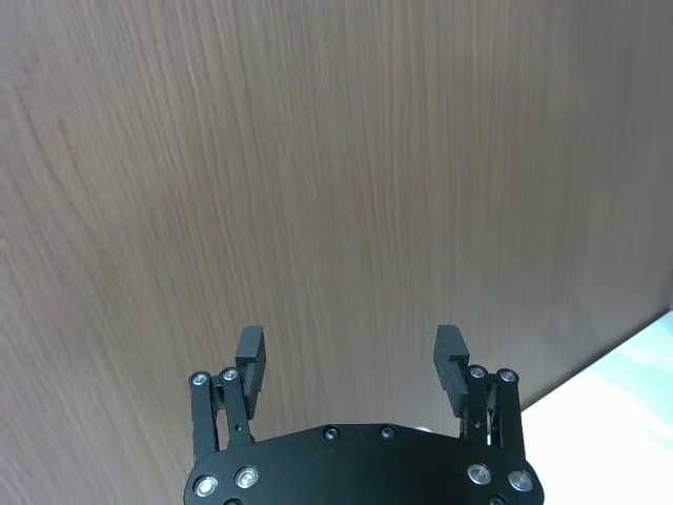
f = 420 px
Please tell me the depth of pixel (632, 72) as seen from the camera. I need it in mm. about 391 millimeters
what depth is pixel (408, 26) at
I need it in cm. about 25.7 centimeters
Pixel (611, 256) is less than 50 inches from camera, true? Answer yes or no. yes
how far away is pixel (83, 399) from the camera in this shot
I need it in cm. about 22.1 centimeters
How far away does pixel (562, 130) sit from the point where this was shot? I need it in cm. about 36.3 centimeters
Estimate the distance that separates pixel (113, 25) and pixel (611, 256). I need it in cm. about 51.9 centimeters
